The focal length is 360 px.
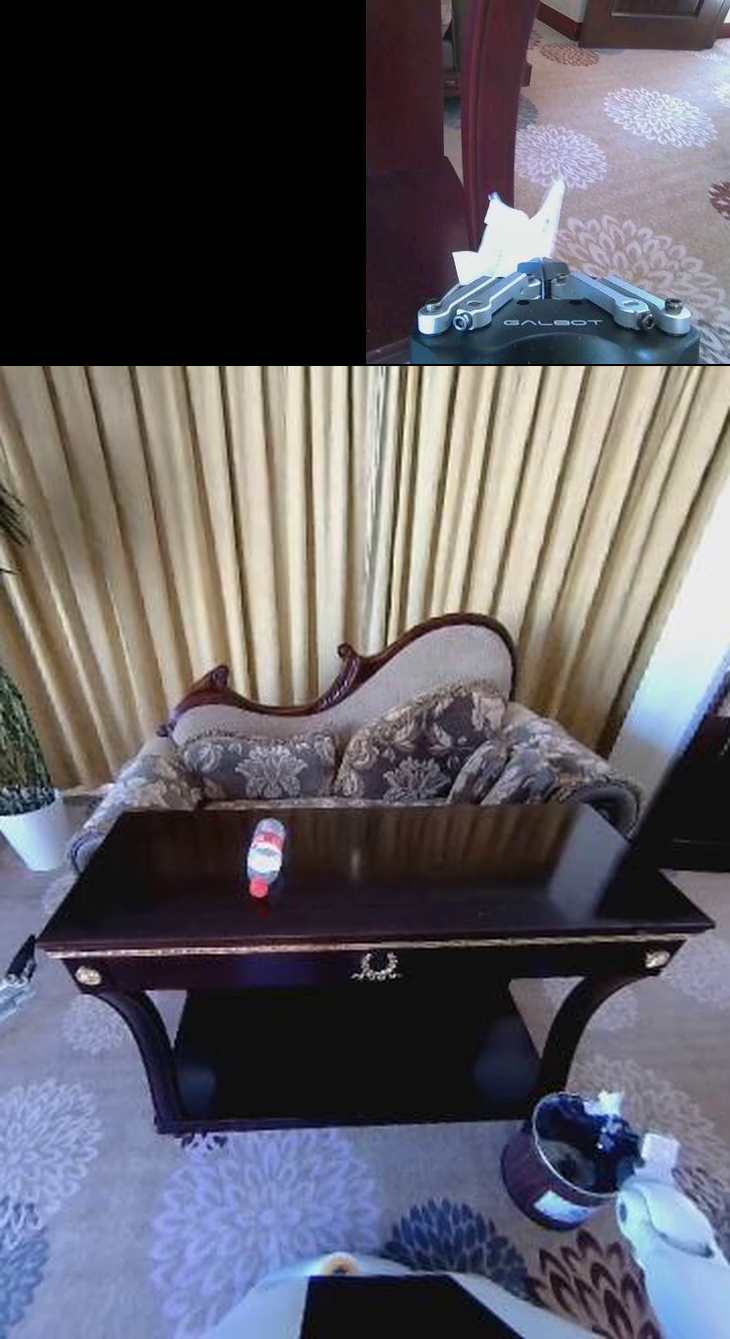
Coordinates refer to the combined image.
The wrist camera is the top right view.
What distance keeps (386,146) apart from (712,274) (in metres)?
0.80

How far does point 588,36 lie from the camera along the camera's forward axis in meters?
1.83

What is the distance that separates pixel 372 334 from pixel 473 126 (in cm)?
37.3

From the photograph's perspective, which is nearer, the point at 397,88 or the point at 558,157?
the point at 397,88

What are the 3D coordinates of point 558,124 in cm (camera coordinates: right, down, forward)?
(3.4, -19.4, 123.0)

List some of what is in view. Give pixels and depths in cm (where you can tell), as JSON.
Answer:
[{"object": "white crumpled paper", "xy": [513, 225]}, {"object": "table leg", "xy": [495, 74], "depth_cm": 41.6}]

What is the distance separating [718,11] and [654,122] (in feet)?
3.71

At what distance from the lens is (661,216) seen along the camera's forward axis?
3.170ft

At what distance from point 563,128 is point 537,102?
0.18 m

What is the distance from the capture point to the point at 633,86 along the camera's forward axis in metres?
1.57

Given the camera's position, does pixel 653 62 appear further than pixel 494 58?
Yes

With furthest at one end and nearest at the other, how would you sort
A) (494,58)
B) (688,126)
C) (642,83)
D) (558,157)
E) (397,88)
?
(642,83), (688,126), (558,157), (397,88), (494,58)

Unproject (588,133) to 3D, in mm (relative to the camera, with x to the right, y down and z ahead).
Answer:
(134, -163, 1219)

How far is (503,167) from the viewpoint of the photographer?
50.4 centimetres

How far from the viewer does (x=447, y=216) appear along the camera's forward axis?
75.6 centimetres

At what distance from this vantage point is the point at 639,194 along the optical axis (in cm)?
102.4

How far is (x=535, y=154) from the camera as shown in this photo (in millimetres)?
1084

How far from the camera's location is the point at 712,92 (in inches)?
65.26
